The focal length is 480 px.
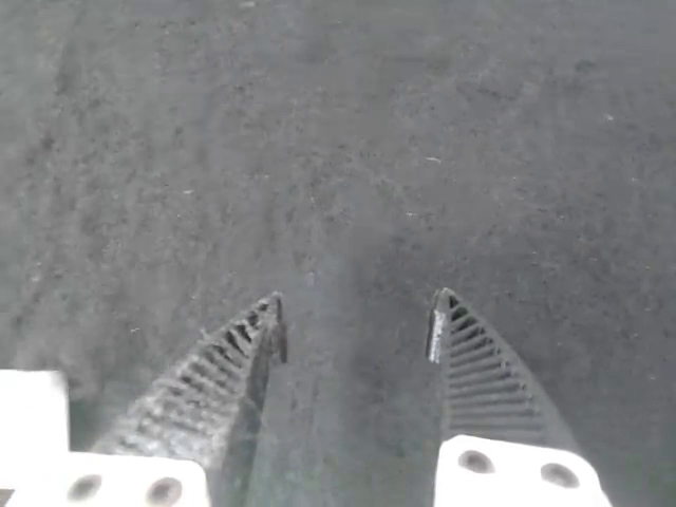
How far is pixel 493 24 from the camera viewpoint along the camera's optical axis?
15.7 centimetres

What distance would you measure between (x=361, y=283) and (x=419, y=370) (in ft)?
0.105

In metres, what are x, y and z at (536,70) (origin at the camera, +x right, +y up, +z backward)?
(0.065, 0.056, -0.154)

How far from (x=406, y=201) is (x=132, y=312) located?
0.315 ft

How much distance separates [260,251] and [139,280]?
0.135 feet

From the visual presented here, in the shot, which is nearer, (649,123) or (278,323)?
(278,323)

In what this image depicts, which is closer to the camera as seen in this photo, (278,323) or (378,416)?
(278,323)

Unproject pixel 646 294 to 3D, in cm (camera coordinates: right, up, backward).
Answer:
(9.5, -1.5, -14.6)

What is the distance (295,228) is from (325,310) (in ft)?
0.092

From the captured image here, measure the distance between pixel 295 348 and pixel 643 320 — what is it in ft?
0.349

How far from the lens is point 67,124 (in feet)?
0.542

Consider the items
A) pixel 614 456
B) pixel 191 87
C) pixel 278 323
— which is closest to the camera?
pixel 278 323

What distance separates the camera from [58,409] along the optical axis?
15.4 cm

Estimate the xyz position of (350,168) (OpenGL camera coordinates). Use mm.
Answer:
(6, 25, -156)

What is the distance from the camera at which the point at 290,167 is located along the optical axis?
0.158m

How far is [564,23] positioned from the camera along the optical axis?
0.155m

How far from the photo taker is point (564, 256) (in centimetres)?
14.9

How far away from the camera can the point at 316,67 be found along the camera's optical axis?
0.525ft

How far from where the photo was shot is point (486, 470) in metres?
0.076

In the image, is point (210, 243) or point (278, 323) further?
point (210, 243)

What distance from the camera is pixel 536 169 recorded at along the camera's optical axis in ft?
0.498

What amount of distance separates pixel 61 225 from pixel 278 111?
82 mm

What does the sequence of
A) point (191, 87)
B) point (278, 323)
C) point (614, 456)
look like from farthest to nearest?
point (191, 87) > point (614, 456) > point (278, 323)
